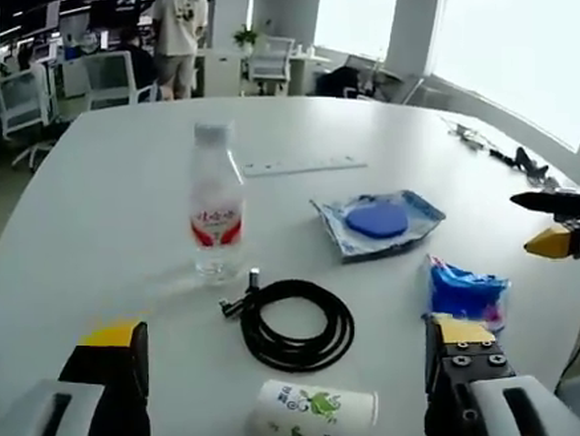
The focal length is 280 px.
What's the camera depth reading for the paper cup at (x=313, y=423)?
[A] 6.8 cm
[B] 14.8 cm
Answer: [B]
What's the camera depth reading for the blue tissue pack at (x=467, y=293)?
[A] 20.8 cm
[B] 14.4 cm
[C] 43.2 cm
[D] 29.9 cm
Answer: [D]
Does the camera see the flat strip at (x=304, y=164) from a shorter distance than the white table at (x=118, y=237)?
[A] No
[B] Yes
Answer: [A]
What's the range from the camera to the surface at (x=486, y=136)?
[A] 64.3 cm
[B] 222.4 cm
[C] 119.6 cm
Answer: [C]
